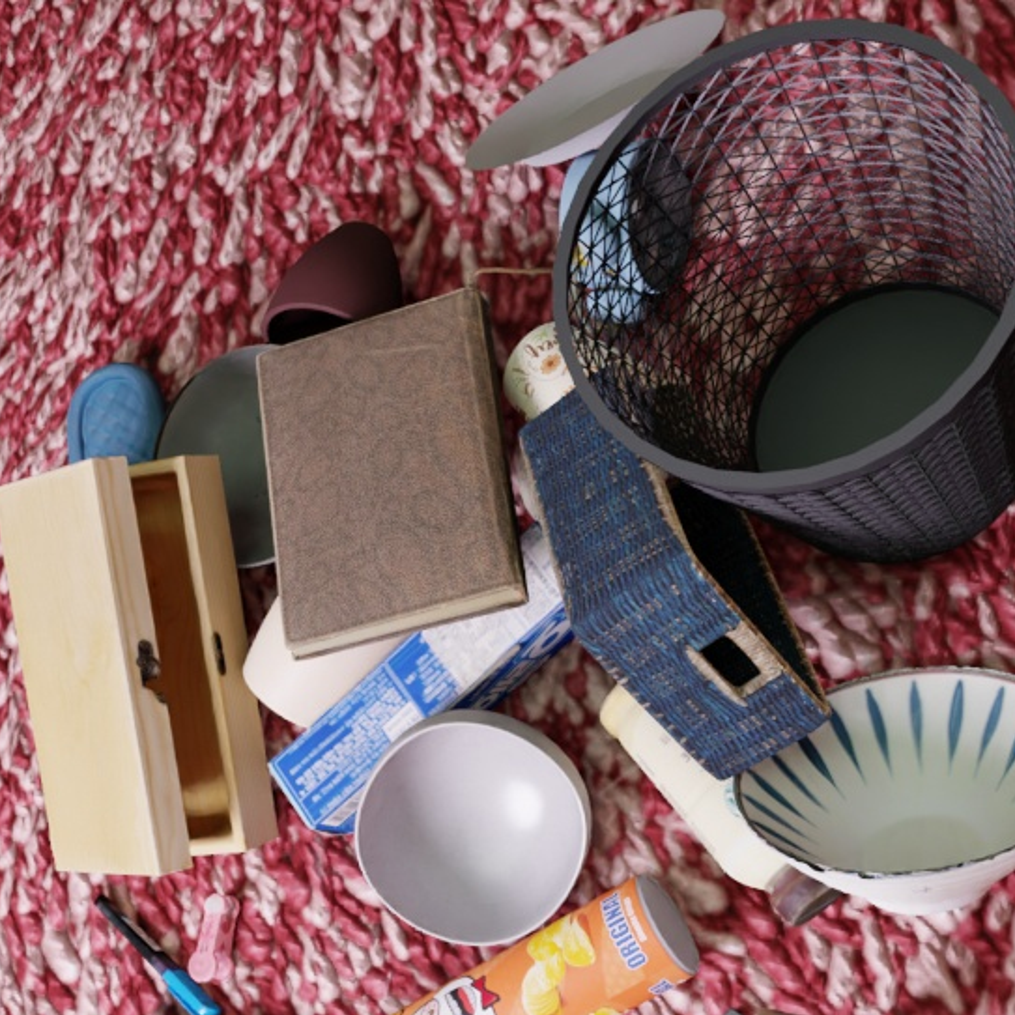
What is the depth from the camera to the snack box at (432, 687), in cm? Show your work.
Edges: (292, 807), (557, 572)
Physical size across the line of sight ~ 21.3 cm
Size in the image = sqrt((557 - 292)**2 + (807 - 572)**2) = 354 px
Focal length ~ 1720 px
Distance from the camera = focal length * physical size / size in the image = 1720 * 21.3 / 354 = 103.5 cm
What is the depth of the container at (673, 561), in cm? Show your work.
Edges: (573, 391), (742, 772)
Physical size across the line of sight ~ 21.8 cm
Size in the image = sqrt((742 - 573)**2 + (772 - 391)**2) = 417 px
Distance from the camera = focal length * physical size / size in the image = 1720 * 21.8 / 417 = 89.9 cm
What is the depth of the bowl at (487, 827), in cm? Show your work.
Edges: (352, 830), (591, 830)
Physical size across the line of sight ~ 13.7 cm
Size in the image = 591 - 352 = 239 px
Distance from the camera = focal length * physical size / size in the image = 1720 * 13.7 / 239 = 98.6 cm
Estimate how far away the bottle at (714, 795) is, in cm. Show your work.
Edges: (602, 703), (816, 914)
Physical size across the line of sight ~ 16.5 cm
Size in the image = sqrt((816 - 602)**2 + (914 - 703)**2) = 301 px
Distance from the camera = focal length * physical size / size in the image = 1720 * 16.5 / 301 = 94.3 cm
